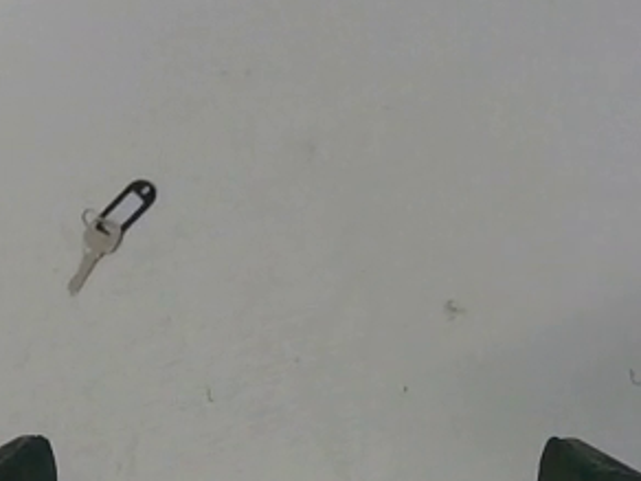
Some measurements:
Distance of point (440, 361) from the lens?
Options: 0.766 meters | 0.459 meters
0.459 meters
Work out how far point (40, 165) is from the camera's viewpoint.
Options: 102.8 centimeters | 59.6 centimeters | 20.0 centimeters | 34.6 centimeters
59.6 centimeters
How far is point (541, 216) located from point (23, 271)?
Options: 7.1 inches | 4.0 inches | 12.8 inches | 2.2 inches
12.8 inches
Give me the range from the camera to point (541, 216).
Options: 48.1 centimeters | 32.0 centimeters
48.1 centimeters
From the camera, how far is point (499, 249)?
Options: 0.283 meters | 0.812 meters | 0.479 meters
0.479 meters
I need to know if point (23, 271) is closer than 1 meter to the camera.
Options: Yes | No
Yes
